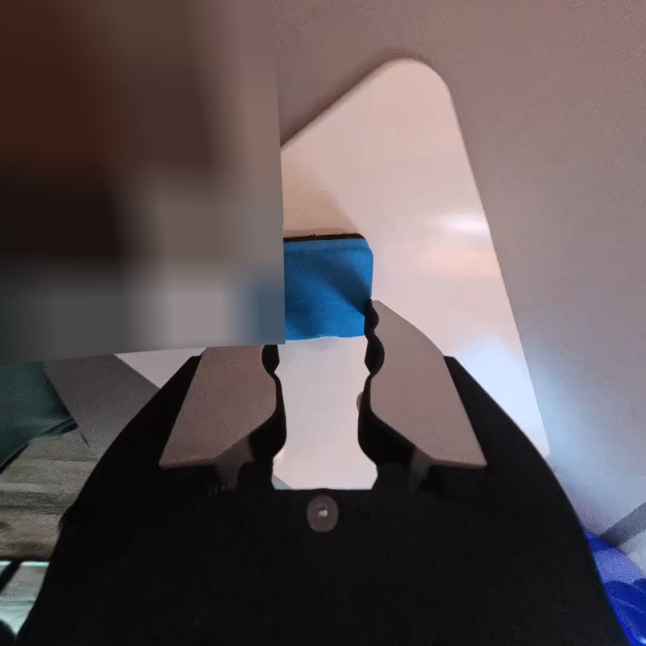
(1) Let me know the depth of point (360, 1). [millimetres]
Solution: Around 98 millimetres
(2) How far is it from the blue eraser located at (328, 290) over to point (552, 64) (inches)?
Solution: Around 5.0 inches
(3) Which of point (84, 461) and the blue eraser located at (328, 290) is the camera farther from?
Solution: Point (84, 461)
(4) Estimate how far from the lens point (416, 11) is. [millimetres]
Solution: Around 99 millimetres
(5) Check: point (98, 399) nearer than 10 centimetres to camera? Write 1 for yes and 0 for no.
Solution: 0
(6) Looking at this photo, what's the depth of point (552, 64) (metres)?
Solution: Around 0.107 metres
